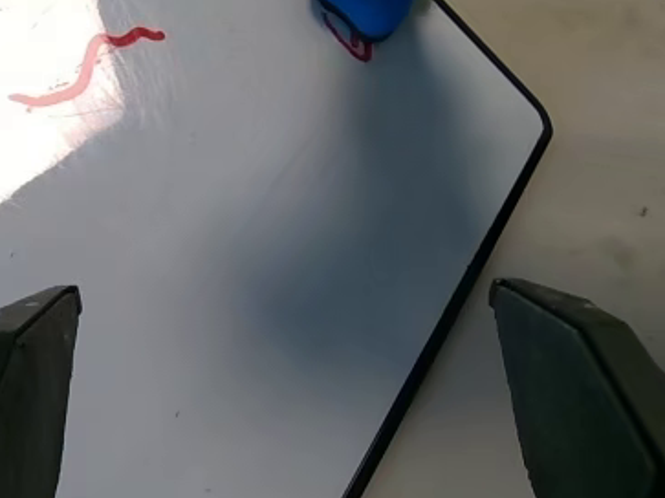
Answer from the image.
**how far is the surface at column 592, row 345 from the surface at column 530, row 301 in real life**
Approximately 1.6 cm.

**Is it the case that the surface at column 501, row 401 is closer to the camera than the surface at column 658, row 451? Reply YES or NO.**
NO.

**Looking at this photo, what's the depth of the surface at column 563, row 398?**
Approximately 9.7 cm.

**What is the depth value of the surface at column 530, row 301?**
Approximately 10.8 cm.

